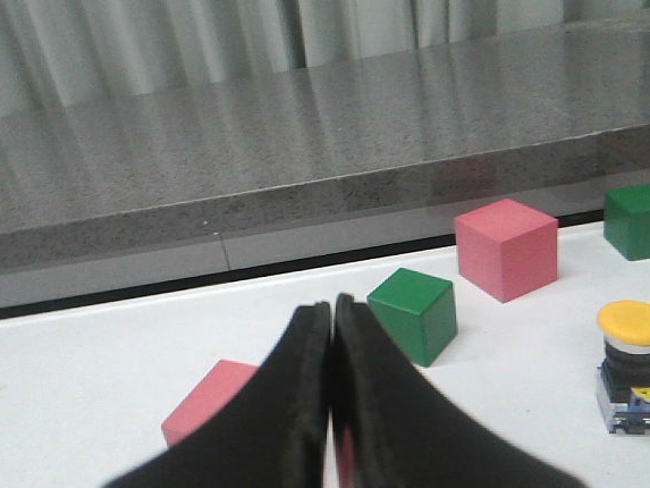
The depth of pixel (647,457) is 0.331 m.
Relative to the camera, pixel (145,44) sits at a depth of 1.081 m.
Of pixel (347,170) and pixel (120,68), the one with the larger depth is pixel (120,68).
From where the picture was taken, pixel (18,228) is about 0.542 m away.
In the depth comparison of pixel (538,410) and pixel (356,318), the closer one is pixel (356,318).
